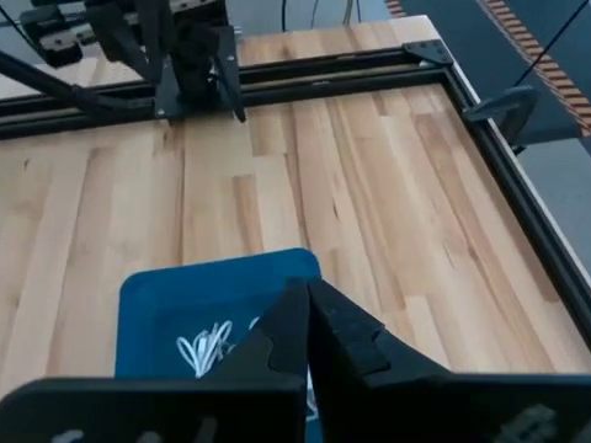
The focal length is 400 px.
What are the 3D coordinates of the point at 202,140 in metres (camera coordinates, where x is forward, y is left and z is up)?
(0.554, 0.132, 0.114)

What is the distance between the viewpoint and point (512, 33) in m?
2.08

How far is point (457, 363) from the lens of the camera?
1.272 ft

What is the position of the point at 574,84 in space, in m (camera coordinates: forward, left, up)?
(1.863, -1.252, 0.618)

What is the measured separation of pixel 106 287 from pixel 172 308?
0.09 metres

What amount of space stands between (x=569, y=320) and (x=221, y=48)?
528 millimetres

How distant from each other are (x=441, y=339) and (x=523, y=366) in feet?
0.25

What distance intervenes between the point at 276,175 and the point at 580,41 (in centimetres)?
225.0

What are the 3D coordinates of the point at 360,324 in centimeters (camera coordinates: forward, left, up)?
(7.7, -1.2, -2.0)

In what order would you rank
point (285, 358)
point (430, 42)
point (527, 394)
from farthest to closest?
1. point (430, 42)
2. point (285, 358)
3. point (527, 394)

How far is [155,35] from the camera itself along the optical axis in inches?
13.76

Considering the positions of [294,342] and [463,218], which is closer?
[294,342]

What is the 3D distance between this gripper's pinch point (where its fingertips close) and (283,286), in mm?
308

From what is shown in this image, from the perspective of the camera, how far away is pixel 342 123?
568mm

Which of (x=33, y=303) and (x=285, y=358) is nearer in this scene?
(x=285, y=358)

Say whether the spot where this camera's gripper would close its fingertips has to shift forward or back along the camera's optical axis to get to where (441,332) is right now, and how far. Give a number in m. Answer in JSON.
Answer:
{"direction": "forward", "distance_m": 0.294}

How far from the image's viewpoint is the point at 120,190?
50.7 centimetres

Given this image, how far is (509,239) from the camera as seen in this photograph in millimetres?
461

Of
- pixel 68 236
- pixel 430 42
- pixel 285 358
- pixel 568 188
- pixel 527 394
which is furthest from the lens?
pixel 568 188

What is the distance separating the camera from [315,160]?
53.1cm

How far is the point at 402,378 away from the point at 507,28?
253.3 cm

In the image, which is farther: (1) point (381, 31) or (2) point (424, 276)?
(1) point (381, 31)

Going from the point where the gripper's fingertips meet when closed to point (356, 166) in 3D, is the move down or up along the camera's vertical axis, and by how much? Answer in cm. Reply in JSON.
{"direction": "up", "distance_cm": 9.1}

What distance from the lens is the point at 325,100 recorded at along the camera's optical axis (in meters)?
0.60

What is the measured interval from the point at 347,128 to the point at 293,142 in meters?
0.08

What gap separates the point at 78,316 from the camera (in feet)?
1.35

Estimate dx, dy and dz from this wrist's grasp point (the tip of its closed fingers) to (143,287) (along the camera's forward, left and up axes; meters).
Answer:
(0.268, 0.152, -0.045)
